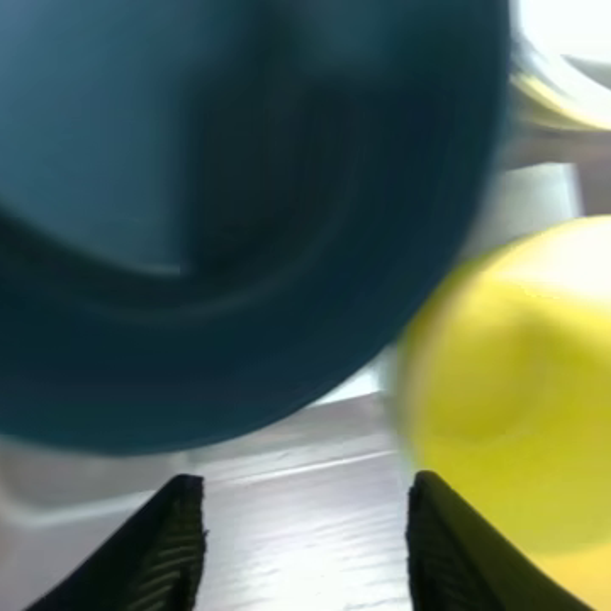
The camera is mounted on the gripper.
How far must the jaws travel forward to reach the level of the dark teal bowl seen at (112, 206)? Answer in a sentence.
In the gripper's forward direction, the gap from the tips to the dark teal bowl seen at (112, 206) measures 0.098 meters.
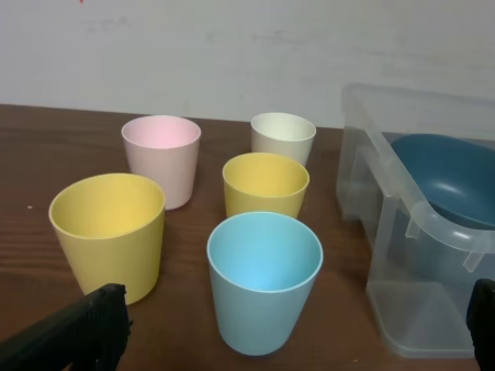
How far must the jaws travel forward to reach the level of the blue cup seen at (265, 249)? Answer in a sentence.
In the gripper's forward direction, the gap from the tips to the blue cup seen at (265, 249) measures 0.152 meters.
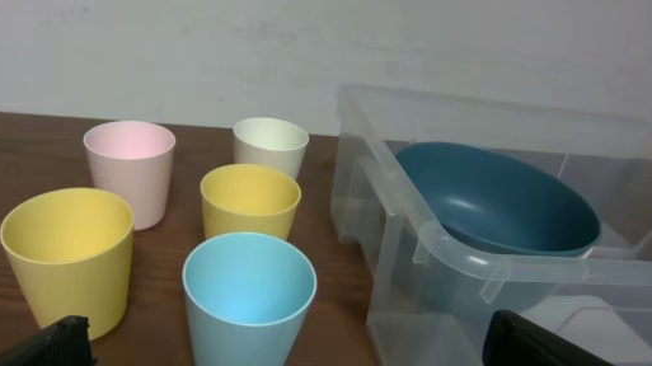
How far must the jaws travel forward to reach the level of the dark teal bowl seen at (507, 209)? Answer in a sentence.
In the gripper's forward direction, the gap from the tips to the dark teal bowl seen at (507, 209) measures 0.277 meters.
